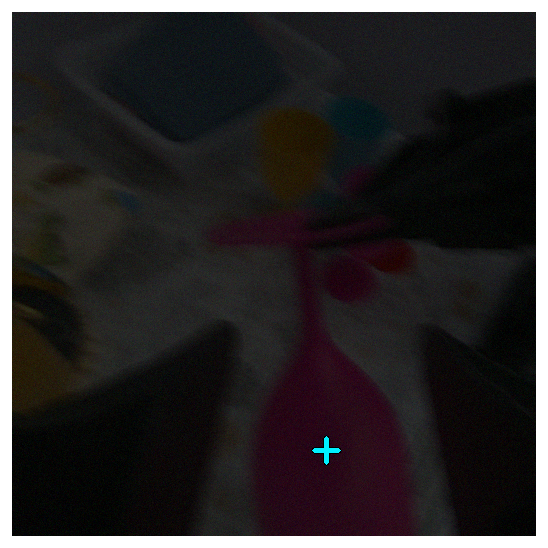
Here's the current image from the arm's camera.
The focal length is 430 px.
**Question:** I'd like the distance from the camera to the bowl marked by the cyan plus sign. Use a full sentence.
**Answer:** Seen from the camera, the bowl marked by the cyan plus sign lies at a depth of 17 cm.

